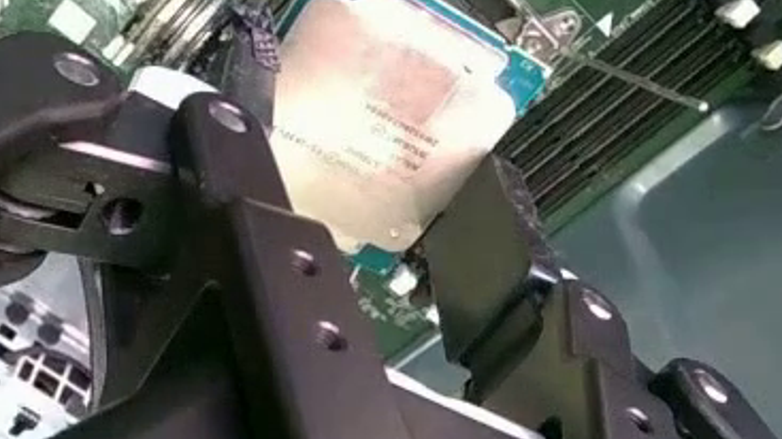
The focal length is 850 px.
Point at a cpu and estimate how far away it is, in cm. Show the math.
Location: (378, 135)
Edges: (284, 45), (470, 170)
Size in pixels = sqrt((470 - 284)^2 + (170 - 45)^2) = 224 px
True size: about 4.2 cm
Distance from the camera = focal length * true size / size in pixels = 850 * 4.2 / 224 = 15.9 cm
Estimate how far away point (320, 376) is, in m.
0.076
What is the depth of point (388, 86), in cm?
14.7
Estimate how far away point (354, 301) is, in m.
0.089
